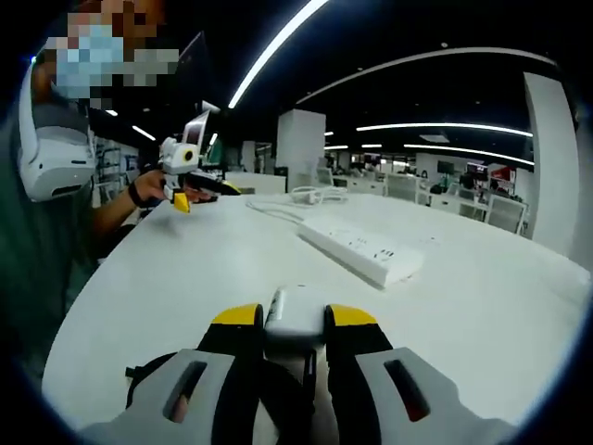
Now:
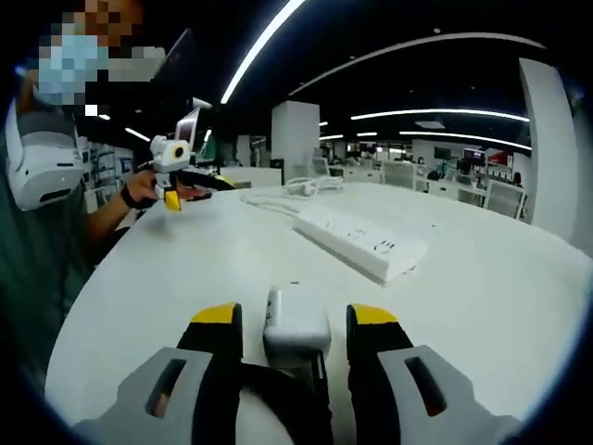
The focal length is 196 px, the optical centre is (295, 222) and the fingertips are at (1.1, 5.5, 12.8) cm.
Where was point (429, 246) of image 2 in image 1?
[427, 256]
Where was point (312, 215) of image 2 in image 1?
[316, 223]
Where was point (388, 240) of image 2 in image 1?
[388, 249]
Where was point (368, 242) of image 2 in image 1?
[369, 250]
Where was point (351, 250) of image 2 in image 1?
[352, 257]
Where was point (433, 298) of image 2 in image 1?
[428, 305]
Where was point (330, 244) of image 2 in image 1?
[332, 251]
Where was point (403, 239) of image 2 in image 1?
[402, 249]
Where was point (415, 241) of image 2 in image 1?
[413, 251]
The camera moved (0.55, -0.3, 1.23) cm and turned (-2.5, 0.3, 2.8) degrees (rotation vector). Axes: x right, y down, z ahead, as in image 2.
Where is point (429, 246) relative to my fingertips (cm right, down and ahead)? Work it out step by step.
Match in image 1: (427, 256)
Lens distortion: too large to triangulate
Estimated depth ≈ 26.0 cm
Right of the camera ≈ 21.5 cm
Down from the camera ≈ 3.8 cm
From the fingertips = (right, down, depth) - fingertips = (21.5, 3.8, 26.0) - (1.1, 5.5, 12.8) = (20.4, -1.7, 13.2) cm
Between the fingers? no
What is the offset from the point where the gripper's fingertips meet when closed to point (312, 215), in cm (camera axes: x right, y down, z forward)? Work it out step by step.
Match in image 1: (316, 223)
Lens distortion: small
Corrected for the turn = (316, 223) rotated by (2.5, -0.3, -2.8) degrees = (315, 213)
Shift in x = 315 - 312 = 3 px, too small to triangulate
Estimated depth ≈ 32.7 cm
Right of the camera = (x - centre x) * depth / focal length = (312 - 295) * 32.7 / 196 = 2.8 cm
Down from the camera = (y - centre y) * depth / focal length = (215 - 222) * 32.7 / 196 = -1.2 cm
From the fingertips = (right, down, depth) - fingertips = (2.8, -1.2, 32.7) - (1.1, 5.5, 12.8) = (1.7, -6.7, 19.9) cm
Between the fingers? no
